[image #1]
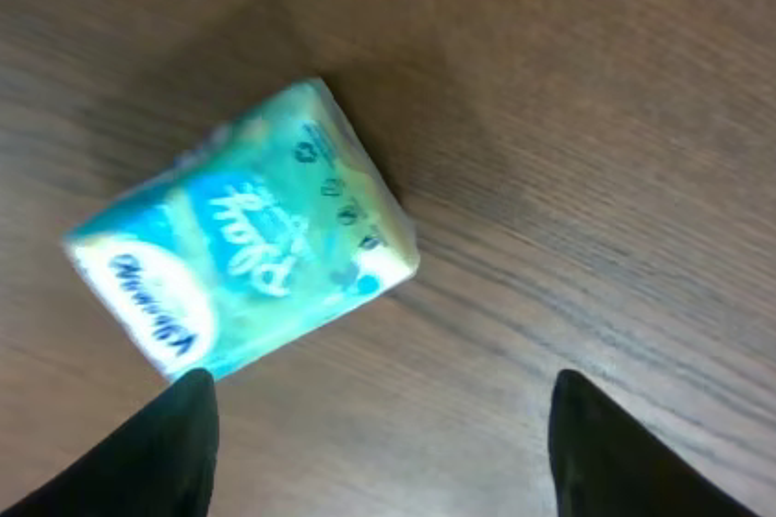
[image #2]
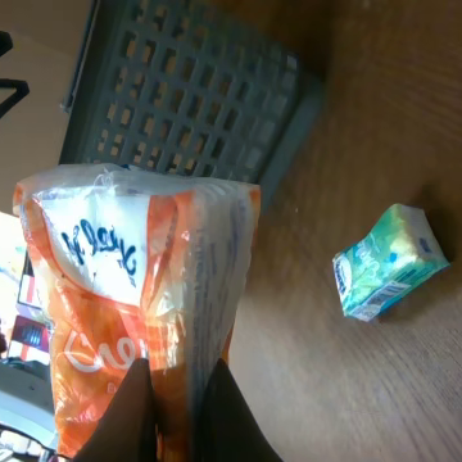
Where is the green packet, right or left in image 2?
right

